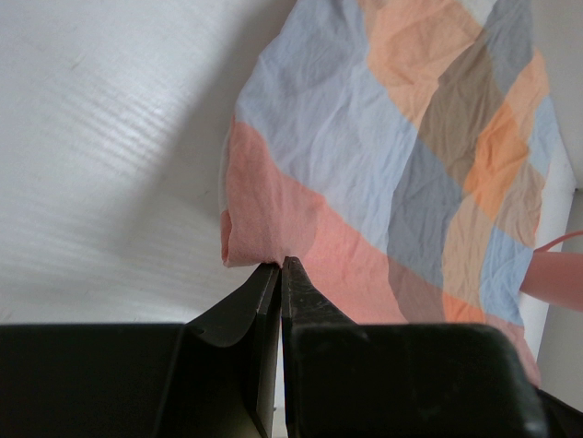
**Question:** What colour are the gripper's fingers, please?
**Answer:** Black

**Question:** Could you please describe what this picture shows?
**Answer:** A dark gripper is at the edge of a patchwork-patterned cloth lying on a pale, shiny surface, with a pink object partly in view at the right.

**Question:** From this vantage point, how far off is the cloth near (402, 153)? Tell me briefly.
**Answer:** Looks like 287 mm.

